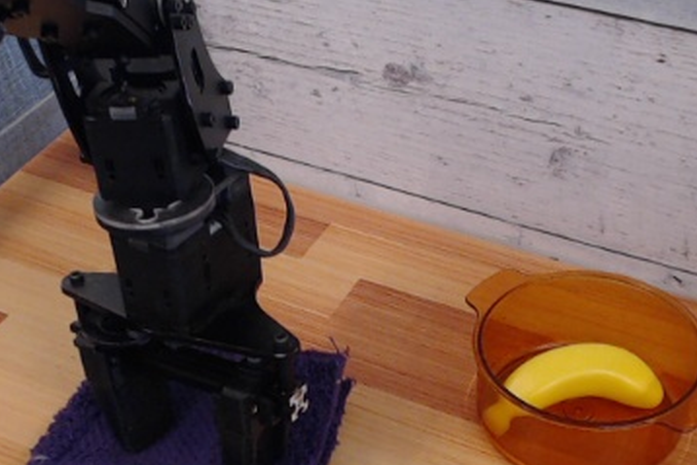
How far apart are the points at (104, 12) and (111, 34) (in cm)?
1.7
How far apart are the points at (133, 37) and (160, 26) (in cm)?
1.4
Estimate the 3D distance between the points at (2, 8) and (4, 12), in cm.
0.1
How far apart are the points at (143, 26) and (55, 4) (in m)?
0.031
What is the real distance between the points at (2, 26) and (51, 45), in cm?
2.8
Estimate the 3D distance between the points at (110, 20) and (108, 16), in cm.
0.3
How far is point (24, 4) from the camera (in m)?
0.302
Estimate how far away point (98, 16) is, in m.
0.311
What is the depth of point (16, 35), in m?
0.326
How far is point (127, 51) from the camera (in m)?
0.340
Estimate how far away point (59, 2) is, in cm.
30.1
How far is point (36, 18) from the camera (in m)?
0.312
